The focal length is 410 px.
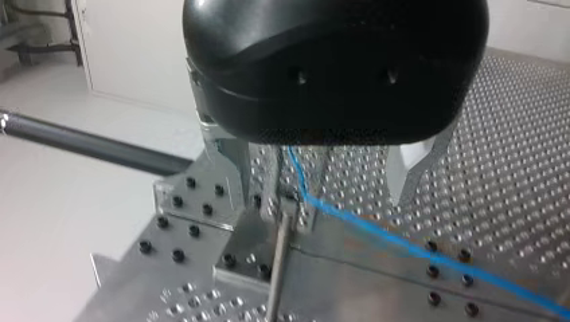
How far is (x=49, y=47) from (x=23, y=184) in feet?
2.841

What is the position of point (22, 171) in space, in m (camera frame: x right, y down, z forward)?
(-0.905, 0.004, 1.394)

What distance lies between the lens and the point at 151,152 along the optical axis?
49.3 cm

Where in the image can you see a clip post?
(282, 216)

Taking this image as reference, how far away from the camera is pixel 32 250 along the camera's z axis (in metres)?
1.159

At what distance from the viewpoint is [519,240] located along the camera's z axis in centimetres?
41.3

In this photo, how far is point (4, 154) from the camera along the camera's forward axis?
4.745 ft

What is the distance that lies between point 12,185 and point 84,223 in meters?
0.309

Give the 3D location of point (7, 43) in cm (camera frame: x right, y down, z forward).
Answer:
(-120.7, -54.4, 175.3)

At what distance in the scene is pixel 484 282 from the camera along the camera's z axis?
365 mm

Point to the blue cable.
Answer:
(377, 228)

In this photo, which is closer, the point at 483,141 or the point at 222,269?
the point at 222,269

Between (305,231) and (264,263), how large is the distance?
58mm

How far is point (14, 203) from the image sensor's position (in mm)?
1282

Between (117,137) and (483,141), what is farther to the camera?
(117,137)

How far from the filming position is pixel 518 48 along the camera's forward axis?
50.05 inches

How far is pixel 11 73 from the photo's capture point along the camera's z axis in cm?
186.7

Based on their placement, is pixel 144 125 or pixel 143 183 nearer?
pixel 143 183

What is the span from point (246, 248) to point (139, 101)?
1583 millimetres
